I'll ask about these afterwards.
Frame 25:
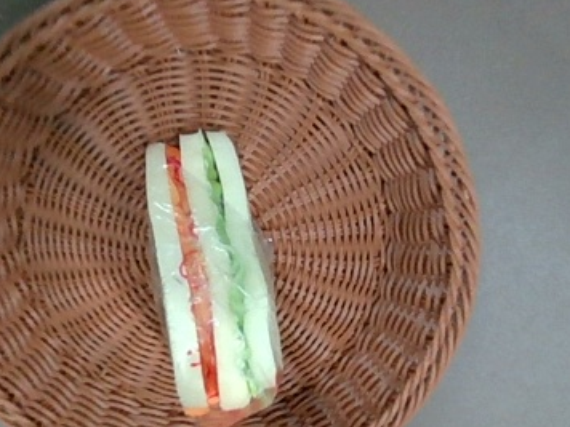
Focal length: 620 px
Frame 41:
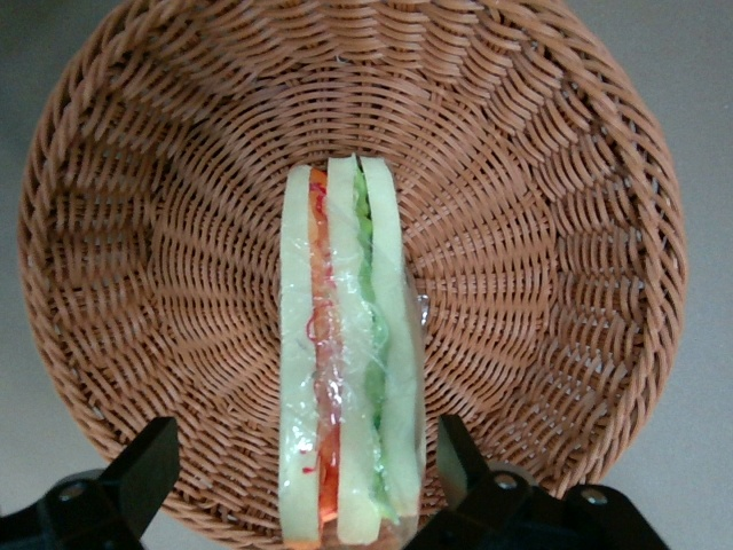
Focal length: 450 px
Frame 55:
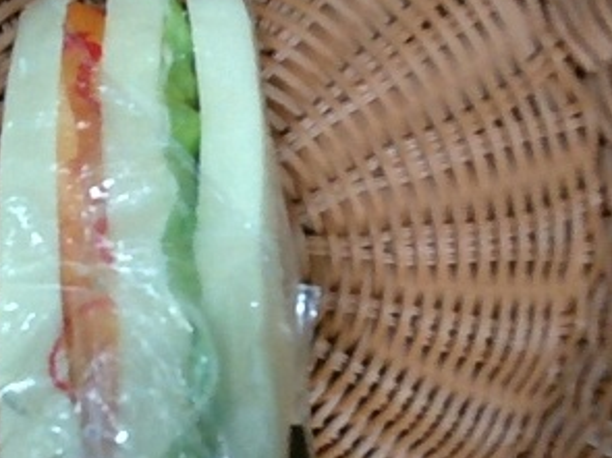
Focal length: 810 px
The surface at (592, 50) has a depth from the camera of 18.0 cm.
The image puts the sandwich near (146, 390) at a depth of 12.4 cm.
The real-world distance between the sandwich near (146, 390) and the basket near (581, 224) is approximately 12.0 cm.
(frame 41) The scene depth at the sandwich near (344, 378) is 14.9 cm.
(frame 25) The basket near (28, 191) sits 35.5 cm from the camera.
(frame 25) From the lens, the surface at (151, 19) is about 31.7 cm away.
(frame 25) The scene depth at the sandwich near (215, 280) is 28.2 cm.
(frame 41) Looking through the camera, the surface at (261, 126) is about 21.6 cm away.
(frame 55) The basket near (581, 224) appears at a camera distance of 19.8 cm.
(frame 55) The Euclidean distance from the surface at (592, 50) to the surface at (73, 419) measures 13.4 cm.
